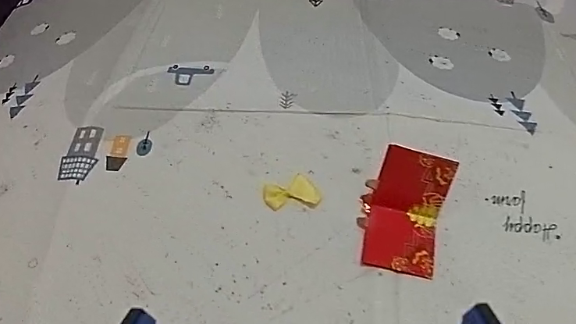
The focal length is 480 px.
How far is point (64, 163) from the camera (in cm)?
60.2
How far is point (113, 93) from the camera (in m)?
0.687
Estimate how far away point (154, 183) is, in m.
0.590
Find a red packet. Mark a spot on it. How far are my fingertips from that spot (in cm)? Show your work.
Where the fingertips would meet: pixel (307, 315), depth ≈ 13.1 cm
Red packet: pixel (415, 181), depth ≈ 55.3 cm
Forward = object depth - fingertip depth = 55.3 - 13.1 = 42.2 cm
Right of the fingertips ≈ 12.6 cm
Down from the fingertips ≈ -4.6 cm
Straight-line distance = √(forward² + right² + down²) = √(42.2² + 12.6² + (-4.6)²) = 44.3 cm
